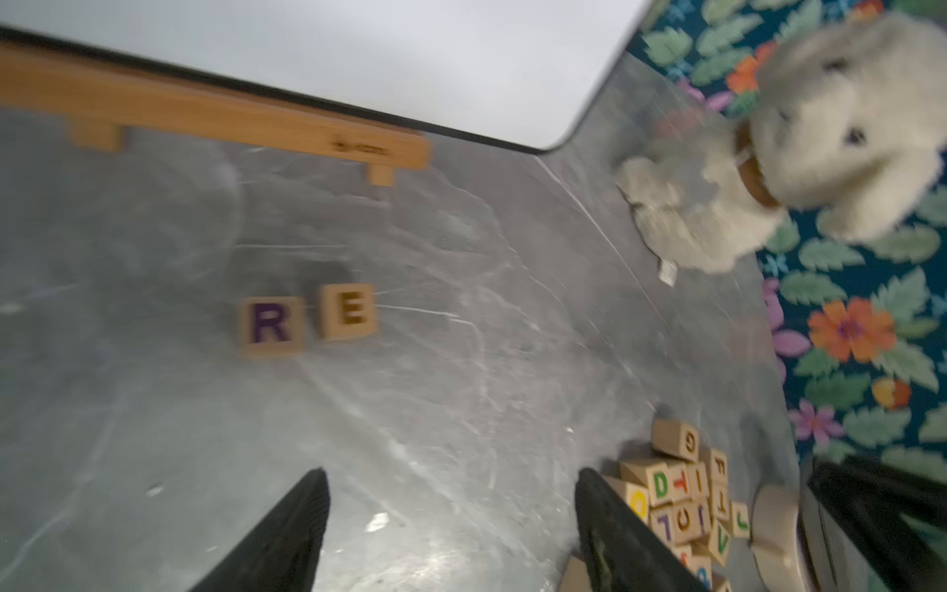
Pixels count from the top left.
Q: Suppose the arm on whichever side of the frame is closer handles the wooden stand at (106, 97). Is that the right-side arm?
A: no
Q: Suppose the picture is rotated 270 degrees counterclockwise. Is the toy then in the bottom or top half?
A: bottom
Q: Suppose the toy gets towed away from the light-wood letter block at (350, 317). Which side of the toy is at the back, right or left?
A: left
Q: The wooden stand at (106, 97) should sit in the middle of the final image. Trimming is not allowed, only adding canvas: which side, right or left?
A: left
